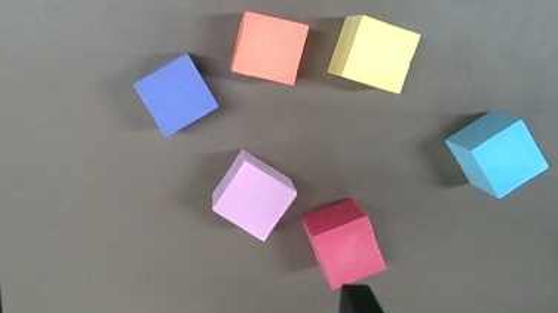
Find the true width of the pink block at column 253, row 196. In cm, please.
Approximately 6.8 centimetres.
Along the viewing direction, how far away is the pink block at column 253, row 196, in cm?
Approximately 57.0 centimetres.
